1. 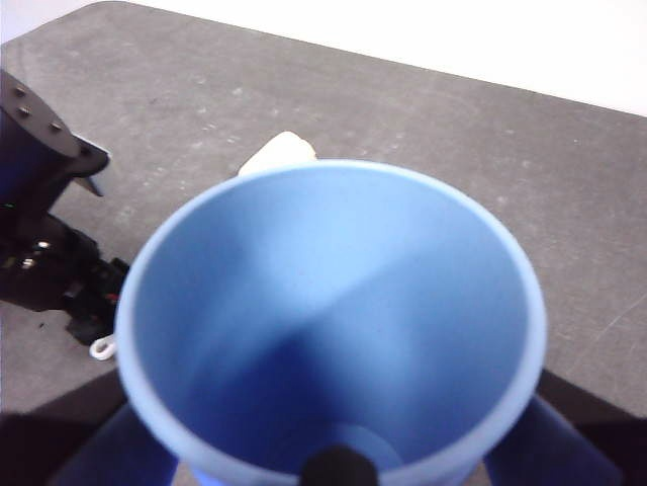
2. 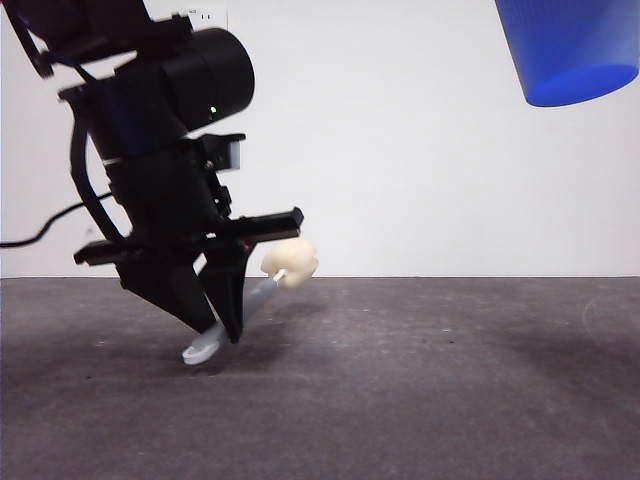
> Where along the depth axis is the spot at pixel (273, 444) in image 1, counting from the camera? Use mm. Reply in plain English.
Depth: 142 mm.
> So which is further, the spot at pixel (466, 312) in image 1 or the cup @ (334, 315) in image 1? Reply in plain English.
It's the cup @ (334, 315) in image 1.
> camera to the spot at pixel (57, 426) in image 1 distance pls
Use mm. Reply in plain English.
Looks like 66 mm.
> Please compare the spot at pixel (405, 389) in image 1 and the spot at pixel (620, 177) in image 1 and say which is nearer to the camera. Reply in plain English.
The spot at pixel (405, 389) in image 1 is in front.
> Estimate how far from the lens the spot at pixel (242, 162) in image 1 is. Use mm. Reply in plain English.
Roughly 575 mm.
